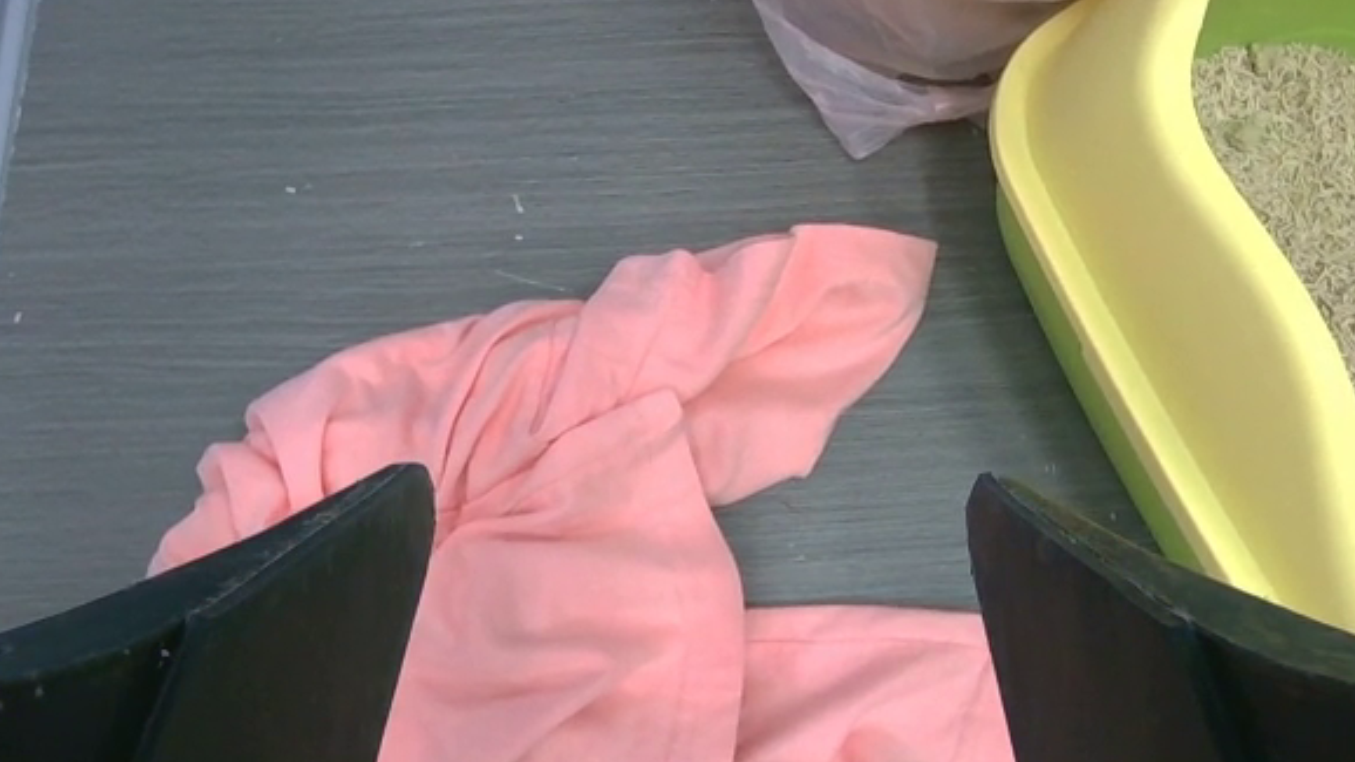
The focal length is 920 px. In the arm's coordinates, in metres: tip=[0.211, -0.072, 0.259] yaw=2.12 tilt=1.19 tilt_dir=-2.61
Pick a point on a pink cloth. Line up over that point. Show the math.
Pink cloth: pixel (629, 756)
Spot straight below the gripper: (682, 596)
Error right in the image ≈ -0.019 m
Error up in the image ≈ -0.058 m
Image right, in the arm's axes = (cos(yaw), sin(yaw)) = (cos(2.12), sin(2.12)) = (-0.522, 0.853)
Image up, in the arm's axes = (-sin(yaw), cos(yaw)) = (-0.853, -0.522)
Move = error right * image right + error up * image up = -0.019 * (-0.522, 0.853) + (-0.058) * (-0.853, -0.522) = (0.059, 0.014) m
Target = tip + move = (0.211, -0.072) + (0.059, 0.014) = (0.270, -0.058) m
Distance to move = sqrt(0.059^2 + 0.014^2) = 0.061 m
Already lined up (within 0.02 m)? 0.061 >= 0.02, so no
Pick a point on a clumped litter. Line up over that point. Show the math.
Clumped litter: pixel (1316, 134)
Spot straight below the gripper: (682, 596)
Error right in the image ≈ 0.309 m
Error up in the image ≈ 0.226 m
Image right, in the arm's axes = (cos(yaw), sin(yaw)) = (cos(2.12), sin(2.12)) = (-0.522, 0.853)
Image up, in the arm's axes = (-sin(yaw), cos(yaw)) = (-0.853, -0.522)
Move = error right * image right + error up * image up = 0.309 * (-0.522, 0.853) + 0.226 * (-0.853, -0.522) = (-0.354, 0.146) m
Target = tip + move = (0.211, -0.072) + (-0.354, 0.146) = (-0.143, 0.074) m
Distance to move = sqrt((-0.354)^2 + 0.146^2) = 0.383 m
Already lined up (within 0.02 m)? 0.383 >= 0.02, so no
